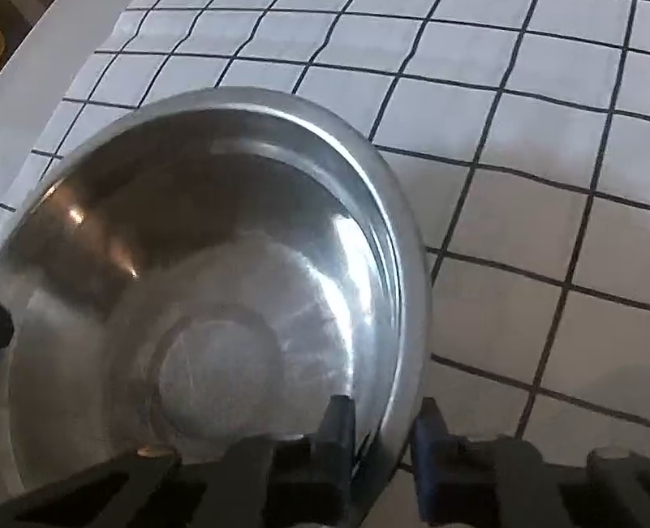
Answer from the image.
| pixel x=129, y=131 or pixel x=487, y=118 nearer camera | Pixel x=129, y=131. |
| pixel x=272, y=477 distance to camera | 9cm. |
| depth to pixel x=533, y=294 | 20cm. |
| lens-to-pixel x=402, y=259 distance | 14cm. |
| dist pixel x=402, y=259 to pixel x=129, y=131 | 11cm. |
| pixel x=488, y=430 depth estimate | 19cm. |
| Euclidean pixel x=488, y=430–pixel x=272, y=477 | 12cm. |
